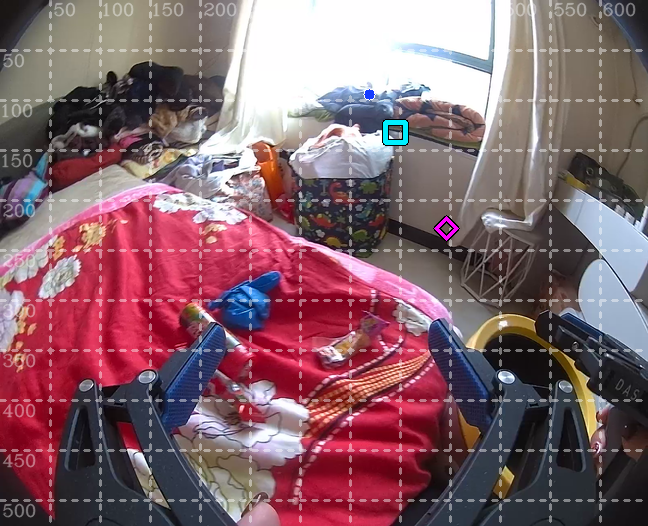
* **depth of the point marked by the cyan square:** 1253 mm
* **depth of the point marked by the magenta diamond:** 1360 mm
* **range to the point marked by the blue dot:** 1255 mm
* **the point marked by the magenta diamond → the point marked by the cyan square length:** 637 mm
